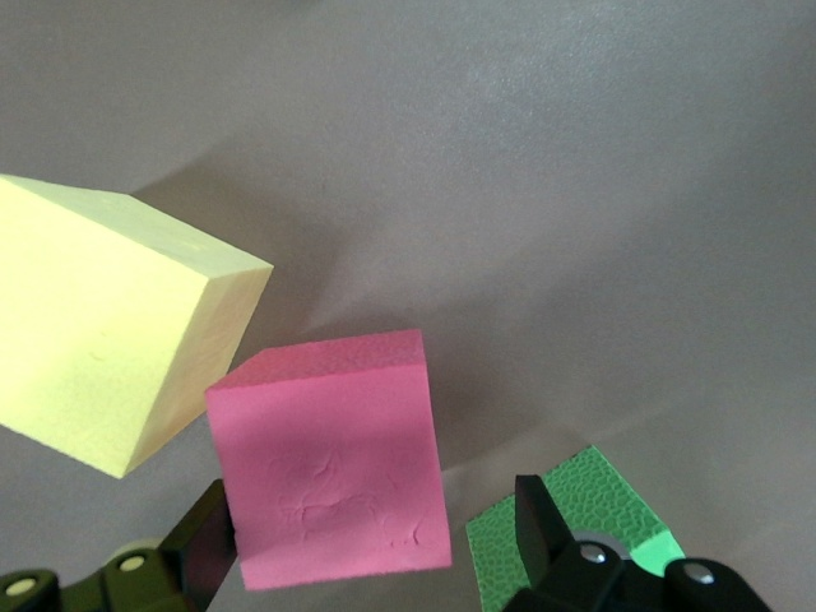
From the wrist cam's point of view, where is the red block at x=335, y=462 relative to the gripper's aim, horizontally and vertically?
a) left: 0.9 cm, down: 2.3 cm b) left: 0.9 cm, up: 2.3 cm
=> b
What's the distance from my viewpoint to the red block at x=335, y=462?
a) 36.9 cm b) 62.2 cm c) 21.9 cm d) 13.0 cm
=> d
